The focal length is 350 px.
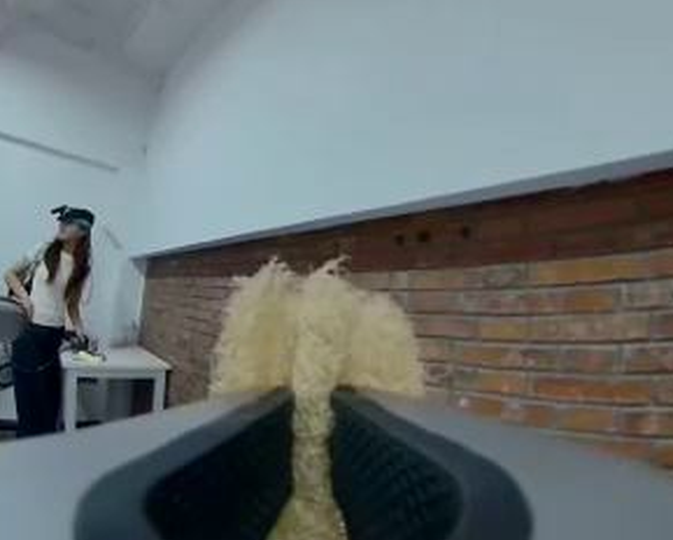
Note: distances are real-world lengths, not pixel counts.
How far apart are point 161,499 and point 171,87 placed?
308.1 cm

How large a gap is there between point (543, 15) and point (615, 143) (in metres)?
0.324

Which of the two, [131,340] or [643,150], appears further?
[131,340]

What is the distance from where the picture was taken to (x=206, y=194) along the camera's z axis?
1.581 meters

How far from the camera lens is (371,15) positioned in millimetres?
923

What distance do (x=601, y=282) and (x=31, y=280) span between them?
253.7 cm

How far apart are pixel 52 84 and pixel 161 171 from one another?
132.9cm

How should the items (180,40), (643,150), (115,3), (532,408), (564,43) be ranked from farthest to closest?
1. (180,40)
2. (115,3)
3. (532,408)
4. (564,43)
5. (643,150)

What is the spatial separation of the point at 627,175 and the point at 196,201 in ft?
5.462

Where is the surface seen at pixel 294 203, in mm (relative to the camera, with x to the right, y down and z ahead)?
(-131, -206, 1085)

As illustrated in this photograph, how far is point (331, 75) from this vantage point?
3.380 ft

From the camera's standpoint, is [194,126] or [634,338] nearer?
[634,338]

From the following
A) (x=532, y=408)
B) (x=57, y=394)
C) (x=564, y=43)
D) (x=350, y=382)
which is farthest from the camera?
(x=57, y=394)

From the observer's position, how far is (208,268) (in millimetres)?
1749

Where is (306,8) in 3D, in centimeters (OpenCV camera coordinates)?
(-11.5, -106.7, 120.0)

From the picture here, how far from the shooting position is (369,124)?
89.3 centimetres

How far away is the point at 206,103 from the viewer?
1.777m

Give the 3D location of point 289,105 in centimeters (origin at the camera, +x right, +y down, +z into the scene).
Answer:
(-16.6, -58.9, 117.2)

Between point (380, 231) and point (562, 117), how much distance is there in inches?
22.42

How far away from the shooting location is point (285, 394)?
11.1 centimetres

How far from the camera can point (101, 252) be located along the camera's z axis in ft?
7.872

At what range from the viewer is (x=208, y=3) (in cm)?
188.4

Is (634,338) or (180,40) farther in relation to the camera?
(180,40)
